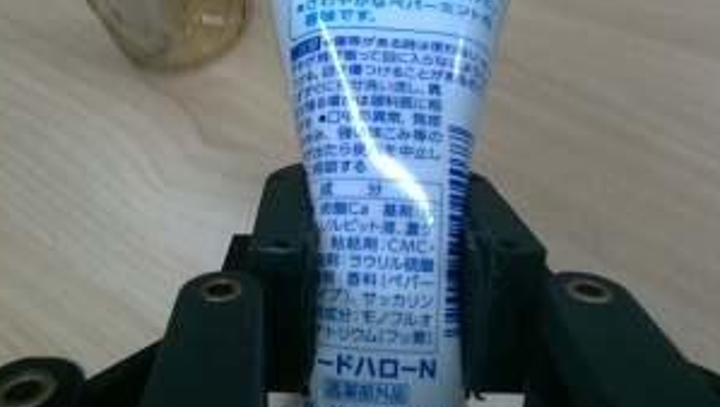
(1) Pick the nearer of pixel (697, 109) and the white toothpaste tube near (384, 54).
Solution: white toothpaste tube near (384, 54)
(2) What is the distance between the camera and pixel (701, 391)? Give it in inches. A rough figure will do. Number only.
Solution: 2
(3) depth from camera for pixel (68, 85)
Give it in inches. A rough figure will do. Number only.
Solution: 10
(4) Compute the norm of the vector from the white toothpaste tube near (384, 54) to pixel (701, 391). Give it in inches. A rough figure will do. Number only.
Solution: 2
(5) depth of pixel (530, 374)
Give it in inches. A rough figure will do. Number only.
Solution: 3
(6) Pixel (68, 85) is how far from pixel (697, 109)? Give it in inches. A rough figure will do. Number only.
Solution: 11
